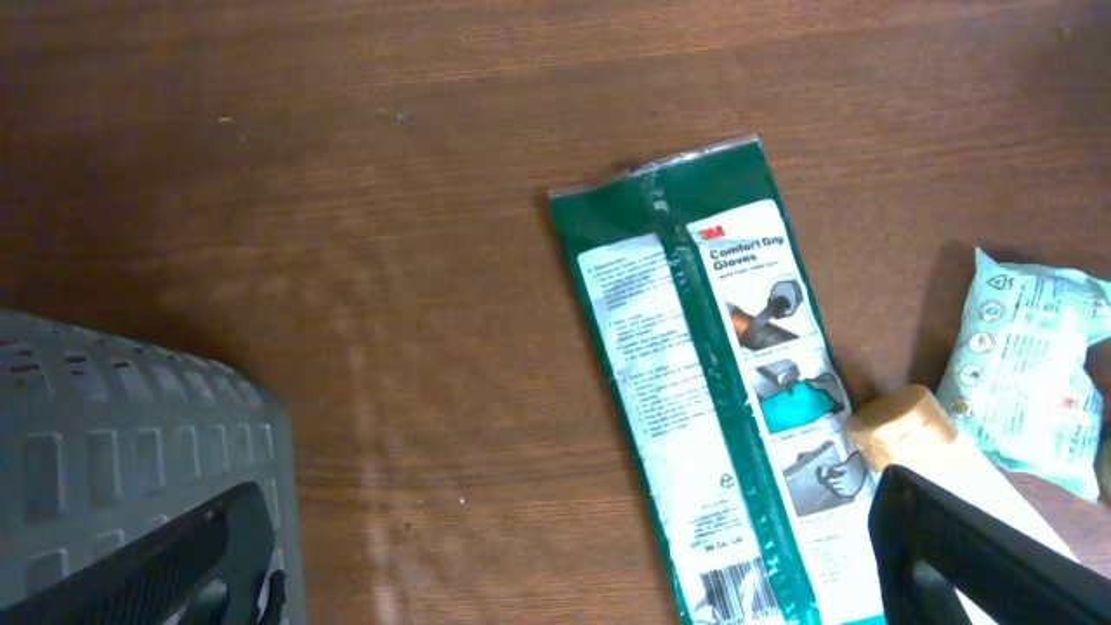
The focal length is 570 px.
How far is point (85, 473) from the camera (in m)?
0.18
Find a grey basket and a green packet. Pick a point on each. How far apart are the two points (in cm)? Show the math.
Grey basket: at (141, 427), depth: about 21.5 cm
Green packet: at (691, 285), depth: about 33.7 cm
Offset in the image plane: about 24.8 cm
Depth offset = 33.7 - 21.5 = 12.2 cm
Distance = sqrt(offset in the image plane^2 + depth offset^2) = sqrt(24.8^2 + 12.2^2) = 27.6 cm
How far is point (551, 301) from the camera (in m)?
0.36
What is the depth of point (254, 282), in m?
0.38
